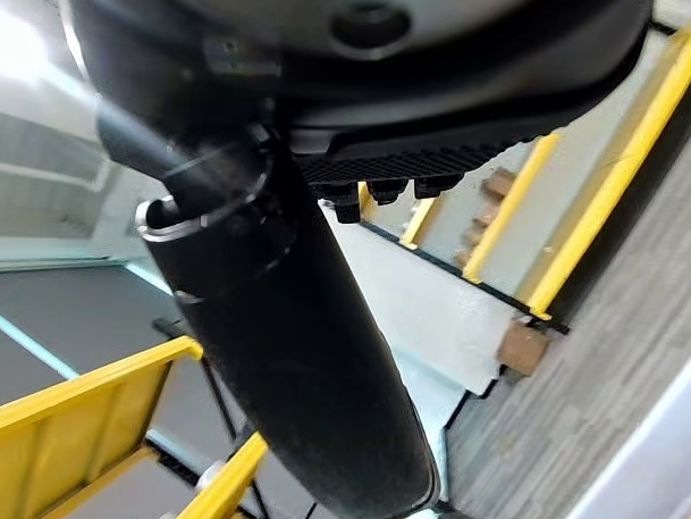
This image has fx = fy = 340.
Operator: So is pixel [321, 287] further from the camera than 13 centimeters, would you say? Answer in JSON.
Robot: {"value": false}
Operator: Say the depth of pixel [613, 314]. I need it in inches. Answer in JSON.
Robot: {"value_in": 48.3}
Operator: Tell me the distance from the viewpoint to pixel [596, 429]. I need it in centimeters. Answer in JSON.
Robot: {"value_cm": 105.2}
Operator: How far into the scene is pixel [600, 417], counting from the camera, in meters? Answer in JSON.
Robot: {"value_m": 1.062}
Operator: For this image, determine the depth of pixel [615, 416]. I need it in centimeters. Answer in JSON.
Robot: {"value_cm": 100.8}
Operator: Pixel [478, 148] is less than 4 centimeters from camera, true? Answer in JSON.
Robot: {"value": false}
